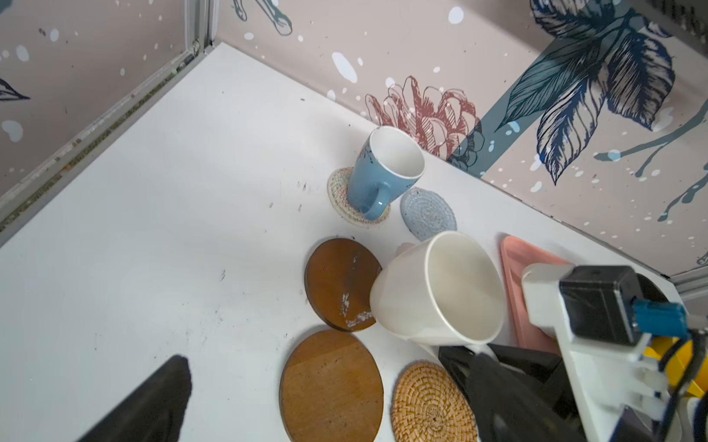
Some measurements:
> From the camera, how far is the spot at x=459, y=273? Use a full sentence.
The spot at x=459, y=273 is at a depth of 11.3 inches.
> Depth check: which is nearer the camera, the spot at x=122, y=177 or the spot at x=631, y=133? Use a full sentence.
In this photo, of the spot at x=122, y=177 and the spot at x=631, y=133, the one closer to the camera is the spot at x=122, y=177.
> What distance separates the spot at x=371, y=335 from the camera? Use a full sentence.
The spot at x=371, y=335 is at a depth of 14.2 inches.
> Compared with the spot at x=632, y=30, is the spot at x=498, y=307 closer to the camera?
yes
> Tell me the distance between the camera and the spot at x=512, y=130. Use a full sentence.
Along the camera's viewing axis, the spot at x=512, y=130 is 23.2 inches out.
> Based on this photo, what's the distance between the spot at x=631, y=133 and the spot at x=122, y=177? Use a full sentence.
The actual distance between the spot at x=631, y=133 and the spot at x=122, y=177 is close to 31.9 inches.
